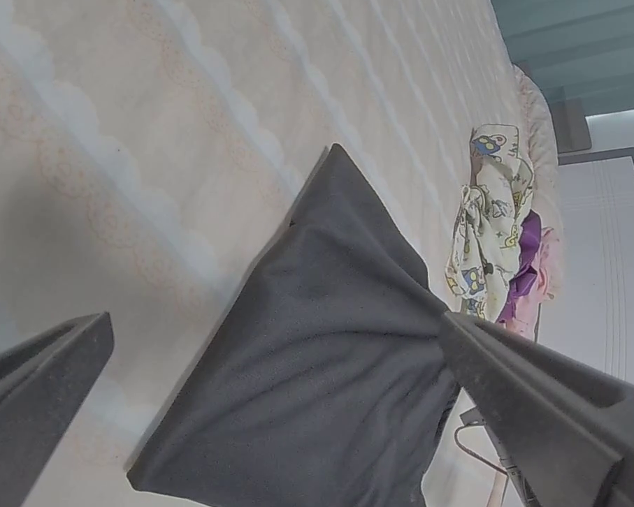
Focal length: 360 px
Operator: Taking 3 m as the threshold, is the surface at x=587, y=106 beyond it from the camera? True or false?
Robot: False
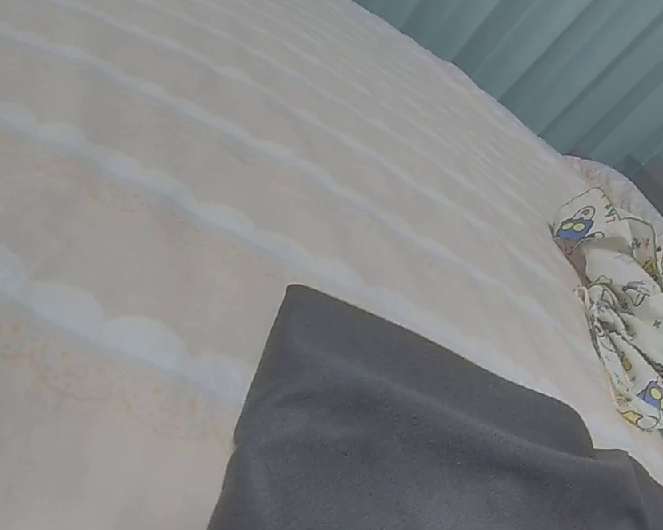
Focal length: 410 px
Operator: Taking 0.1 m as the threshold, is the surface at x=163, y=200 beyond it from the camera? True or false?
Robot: True
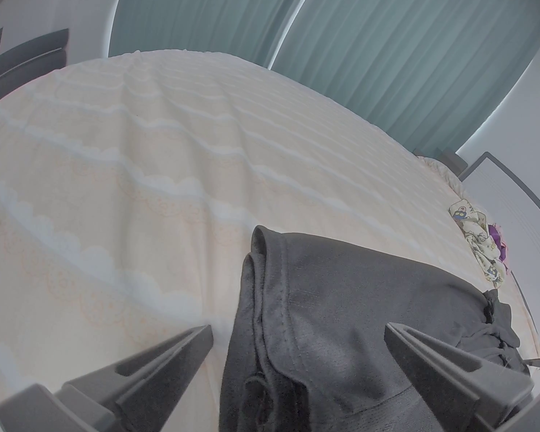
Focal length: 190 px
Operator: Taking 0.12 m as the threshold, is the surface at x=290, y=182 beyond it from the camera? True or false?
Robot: True
